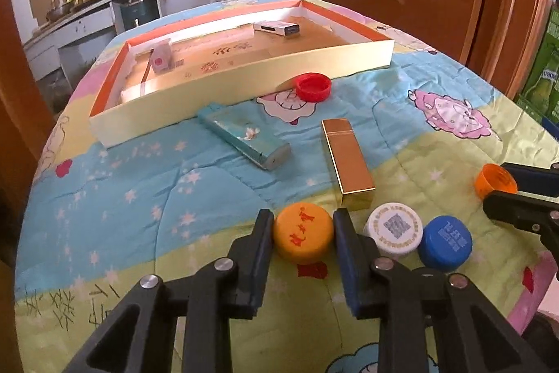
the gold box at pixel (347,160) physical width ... 19 millimeters
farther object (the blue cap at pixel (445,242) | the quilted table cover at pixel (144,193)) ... The quilted table cover
